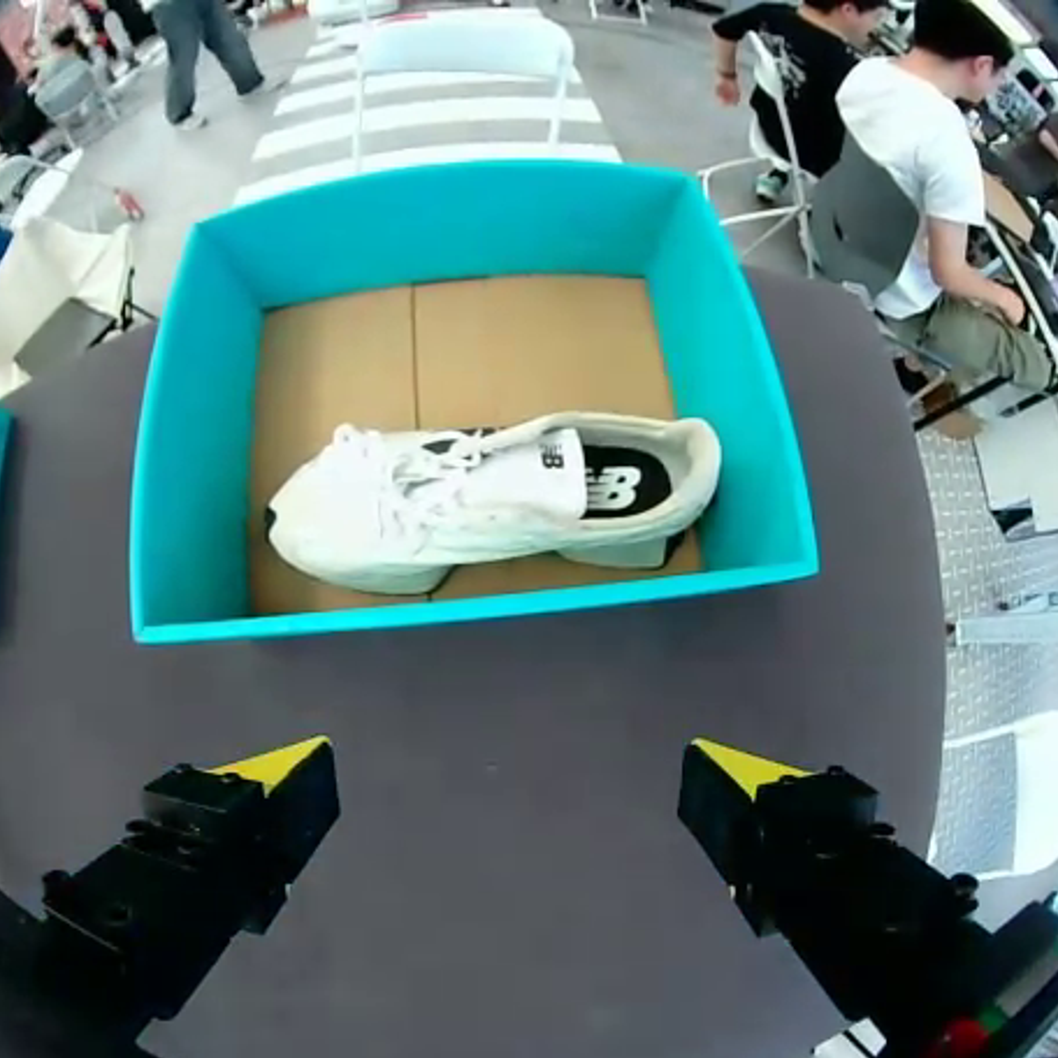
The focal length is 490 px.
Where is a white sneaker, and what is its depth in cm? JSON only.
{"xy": [381, 511], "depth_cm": 27.1}
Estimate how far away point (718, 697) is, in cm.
35.4
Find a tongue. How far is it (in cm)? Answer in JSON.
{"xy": [541, 474], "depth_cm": 25.8}
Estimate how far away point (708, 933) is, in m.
0.33
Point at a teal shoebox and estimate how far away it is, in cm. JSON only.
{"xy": [388, 230], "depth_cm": 29.9}
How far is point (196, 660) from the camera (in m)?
0.34
